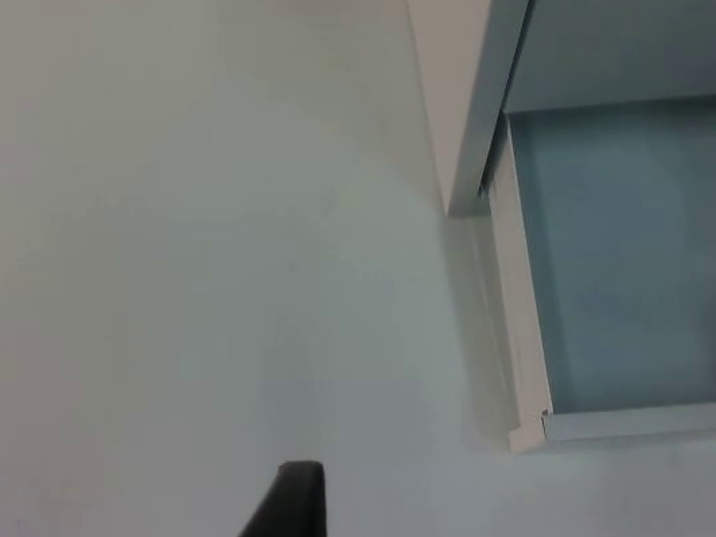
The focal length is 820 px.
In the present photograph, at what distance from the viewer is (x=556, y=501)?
41.3 centimetres

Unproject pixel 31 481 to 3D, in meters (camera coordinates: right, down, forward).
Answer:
(-0.164, 0.107, 0.415)

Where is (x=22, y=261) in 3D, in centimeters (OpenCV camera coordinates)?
(-19.0, -0.4, 46.8)

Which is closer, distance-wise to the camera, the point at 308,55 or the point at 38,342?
the point at 38,342

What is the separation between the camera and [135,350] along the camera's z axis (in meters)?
0.445

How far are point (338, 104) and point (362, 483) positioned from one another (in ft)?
0.768

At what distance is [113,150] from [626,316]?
1.021 feet

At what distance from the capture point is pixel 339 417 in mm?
430

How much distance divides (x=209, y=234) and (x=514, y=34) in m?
0.216

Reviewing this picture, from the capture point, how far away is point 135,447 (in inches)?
16.64

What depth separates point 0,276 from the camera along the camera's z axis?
463 mm

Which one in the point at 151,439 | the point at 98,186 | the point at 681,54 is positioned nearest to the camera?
the point at 681,54

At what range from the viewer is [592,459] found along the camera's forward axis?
1.383 ft

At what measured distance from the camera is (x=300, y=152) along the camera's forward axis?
1.643 feet

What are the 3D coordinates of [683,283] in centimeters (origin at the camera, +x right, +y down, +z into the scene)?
(17.6, 0.8, 45.4)

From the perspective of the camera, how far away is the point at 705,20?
1.135ft

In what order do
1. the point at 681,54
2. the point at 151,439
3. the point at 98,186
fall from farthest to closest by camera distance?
the point at 98,186 → the point at 151,439 → the point at 681,54

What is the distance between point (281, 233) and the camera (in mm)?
477

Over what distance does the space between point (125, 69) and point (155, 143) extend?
0.060 m

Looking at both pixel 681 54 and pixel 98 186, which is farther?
pixel 98 186

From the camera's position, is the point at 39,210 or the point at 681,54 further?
the point at 39,210

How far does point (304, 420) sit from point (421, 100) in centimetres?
21.5

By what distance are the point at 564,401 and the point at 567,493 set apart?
4.5cm
